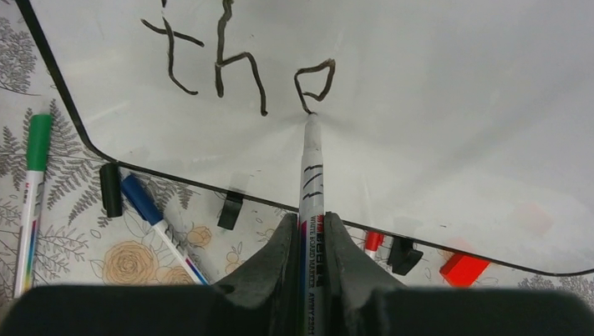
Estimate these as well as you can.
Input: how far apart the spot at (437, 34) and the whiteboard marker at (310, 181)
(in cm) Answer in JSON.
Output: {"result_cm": 7.5}
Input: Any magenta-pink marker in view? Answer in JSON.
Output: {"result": false}
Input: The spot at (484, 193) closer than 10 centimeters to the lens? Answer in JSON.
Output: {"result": false}
